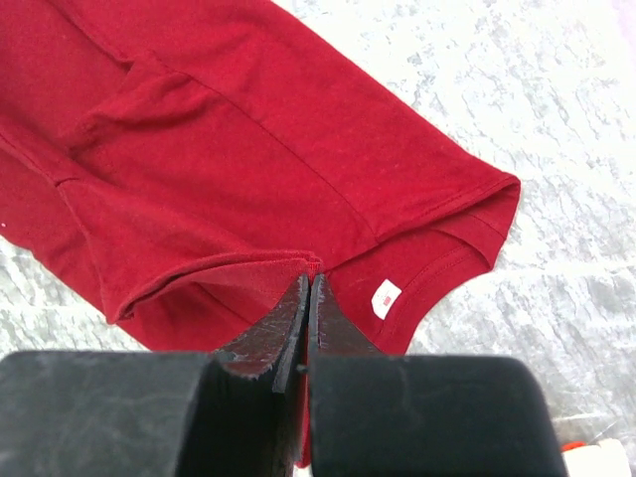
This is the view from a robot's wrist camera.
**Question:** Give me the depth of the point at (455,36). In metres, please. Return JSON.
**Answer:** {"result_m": 0.294}

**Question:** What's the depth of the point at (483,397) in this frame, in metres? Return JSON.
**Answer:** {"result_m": 0.031}

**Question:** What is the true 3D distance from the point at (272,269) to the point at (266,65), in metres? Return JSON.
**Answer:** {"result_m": 0.190}

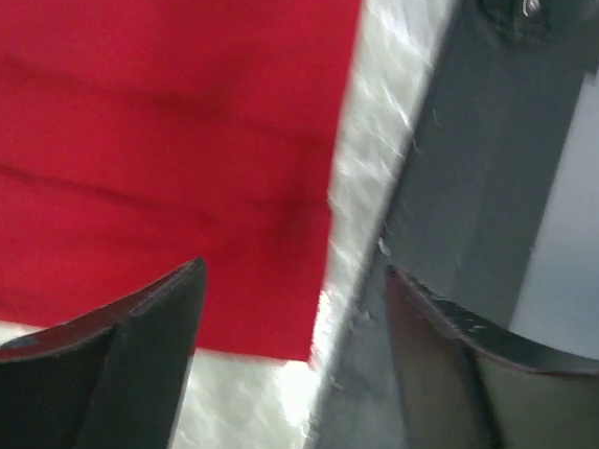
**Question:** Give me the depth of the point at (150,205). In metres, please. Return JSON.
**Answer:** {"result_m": 0.285}

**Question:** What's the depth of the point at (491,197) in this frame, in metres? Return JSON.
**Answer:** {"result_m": 0.308}

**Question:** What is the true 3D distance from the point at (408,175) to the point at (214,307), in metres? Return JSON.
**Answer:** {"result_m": 0.170}

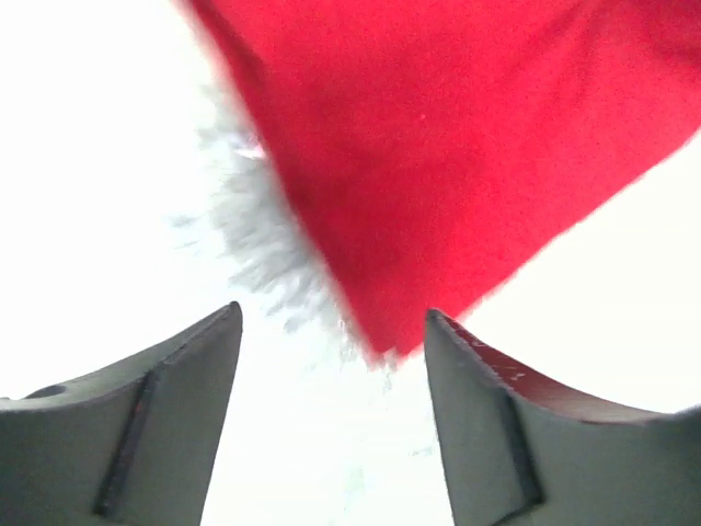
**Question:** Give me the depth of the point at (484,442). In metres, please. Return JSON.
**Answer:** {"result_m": 0.085}

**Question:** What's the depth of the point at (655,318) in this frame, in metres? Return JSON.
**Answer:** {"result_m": 0.335}

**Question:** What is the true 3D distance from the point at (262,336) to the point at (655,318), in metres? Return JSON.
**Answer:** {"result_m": 0.308}

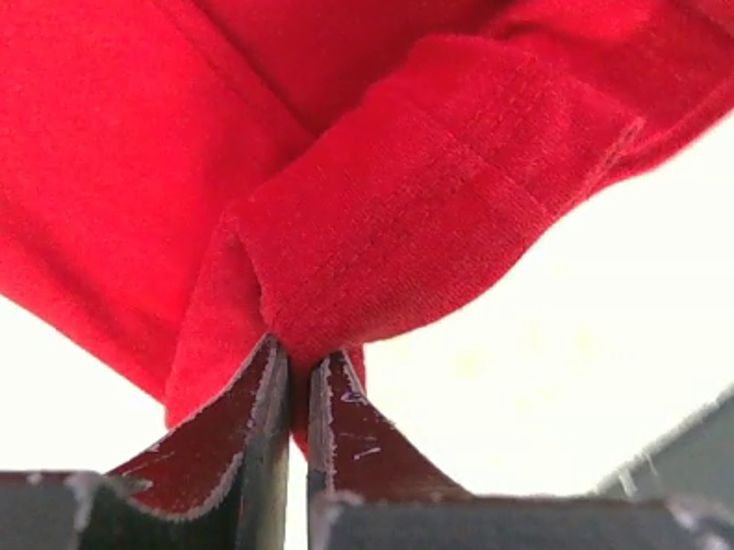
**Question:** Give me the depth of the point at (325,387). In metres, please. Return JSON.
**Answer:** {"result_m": 0.113}

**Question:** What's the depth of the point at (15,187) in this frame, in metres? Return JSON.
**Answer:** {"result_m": 0.197}

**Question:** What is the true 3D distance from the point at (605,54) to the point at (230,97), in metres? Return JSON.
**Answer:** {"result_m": 0.098}

